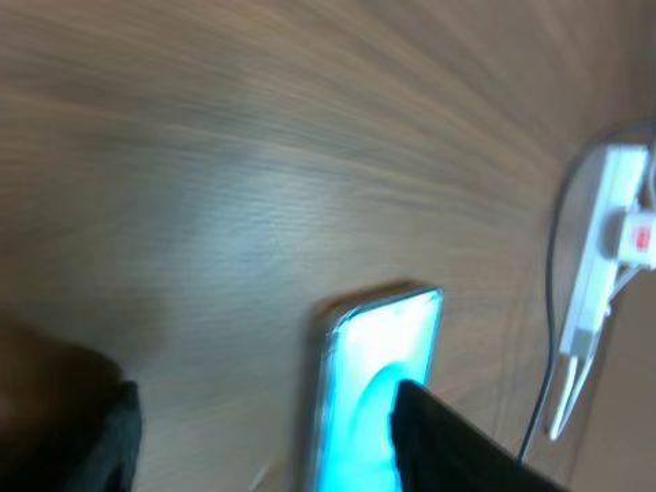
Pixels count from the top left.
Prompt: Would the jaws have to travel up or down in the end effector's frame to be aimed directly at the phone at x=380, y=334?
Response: The gripper should go down.

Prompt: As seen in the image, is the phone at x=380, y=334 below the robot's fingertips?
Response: No.

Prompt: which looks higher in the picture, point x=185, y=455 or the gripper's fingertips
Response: The gripper's fingertips are higher in the picture.

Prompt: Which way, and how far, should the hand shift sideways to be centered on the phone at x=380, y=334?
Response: Best guess: 3.9 centimeters to the right.

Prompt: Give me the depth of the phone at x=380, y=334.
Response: Depth: 15.5 centimeters.

